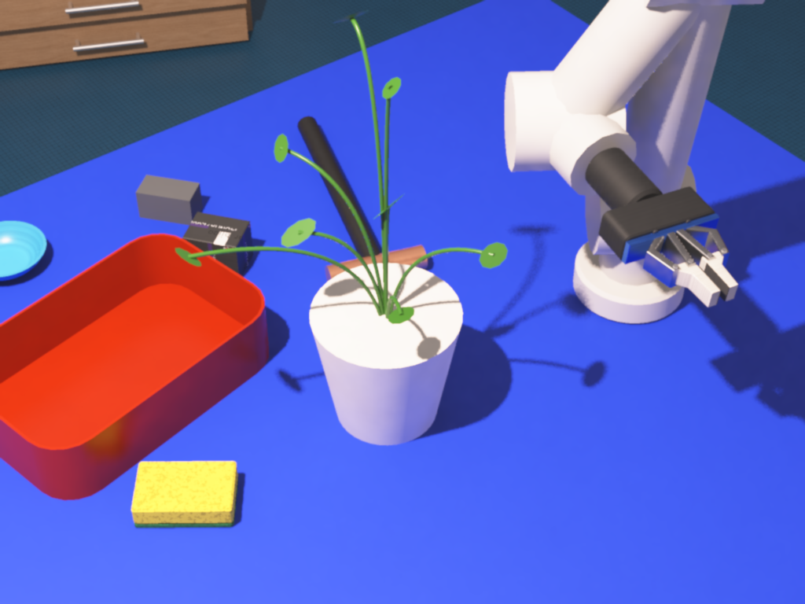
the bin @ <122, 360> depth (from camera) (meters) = 1.45
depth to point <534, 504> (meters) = 1.32
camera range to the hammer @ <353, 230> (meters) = 1.58
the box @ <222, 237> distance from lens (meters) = 1.52
